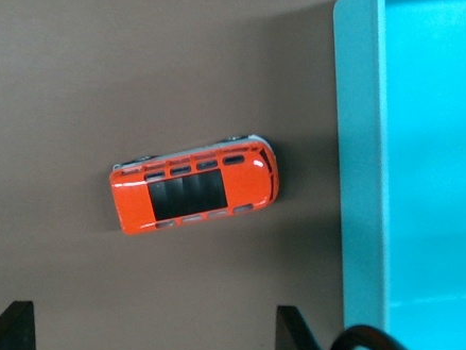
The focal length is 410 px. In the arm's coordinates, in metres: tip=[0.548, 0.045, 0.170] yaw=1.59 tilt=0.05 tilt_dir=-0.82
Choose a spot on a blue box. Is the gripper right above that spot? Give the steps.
Blue box: at (429, 22)
Going straight down, the gripper lands at: (175, 221)
Offset right in the picture ≈ 0.190 m
Offset up in the picture ≈ 0.138 m
Picture right, in the arm's axes = (cos(yaw), sin(yaw)) = (cos(1.59), sin(1.59)) = (-0.019, 1.000)
Picture up, in the arm's axes = (-sin(yaw), cos(yaw)) = (-1.000, -0.019)
Move = offset right × picture right + offset up × picture up = 0.190 × (-0.019, 1.000) + 0.138 × (-1.000, -0.019) = (-0.142, 0.187) m
New position = tip + move = (0.548, 0.045) + (-0.142, 0.187) = (0.406, 0.232) m
Distance to move = √((-0.142)² + 0.187²) = 0.235 m
Lined up (within 0.02 m)? 0.235 ≥ 0.02, so no
